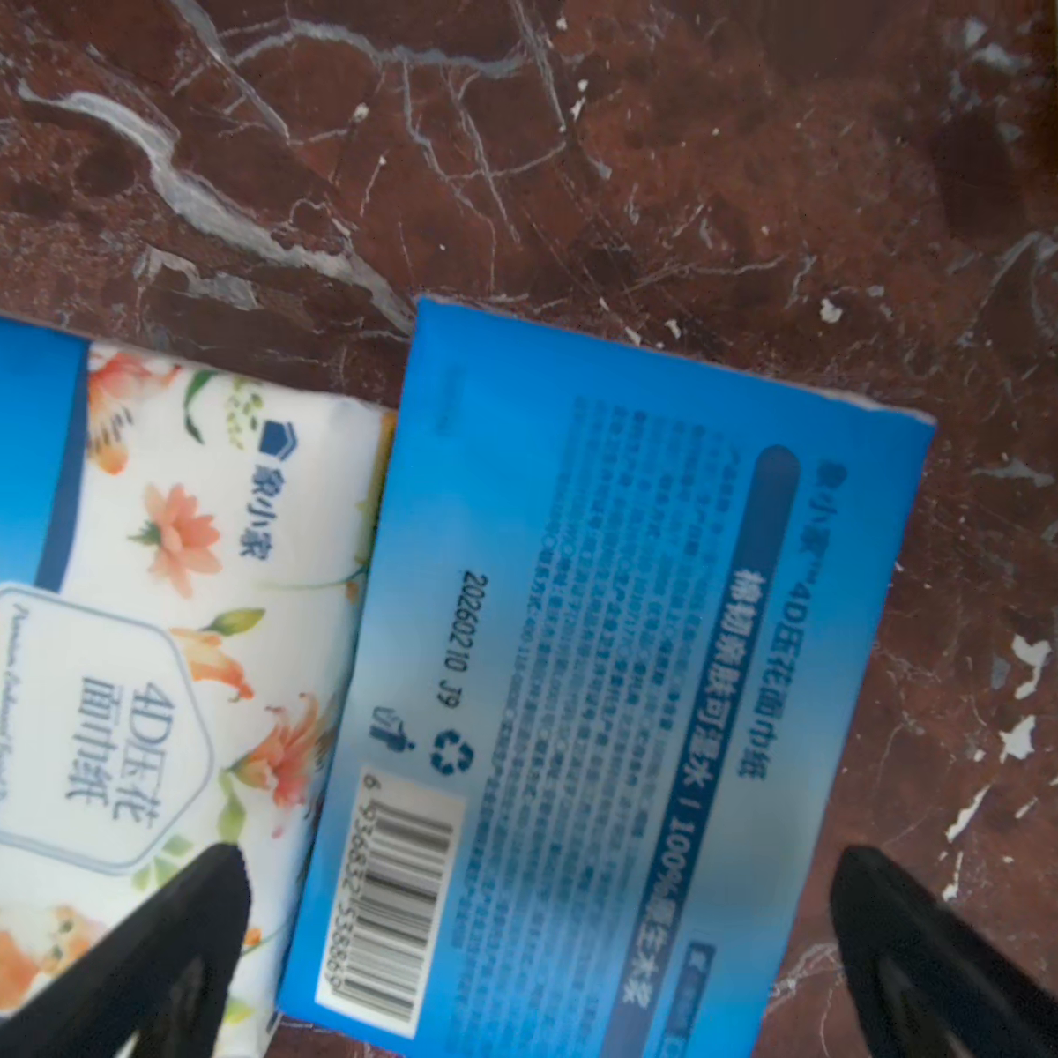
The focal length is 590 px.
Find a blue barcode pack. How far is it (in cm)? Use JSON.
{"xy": [622, 659], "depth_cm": 9.9}
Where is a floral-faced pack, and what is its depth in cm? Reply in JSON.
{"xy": [102, 642], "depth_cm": 10.3}
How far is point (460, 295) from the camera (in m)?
0.17
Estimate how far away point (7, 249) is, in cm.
17.1
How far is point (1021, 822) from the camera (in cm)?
17.4
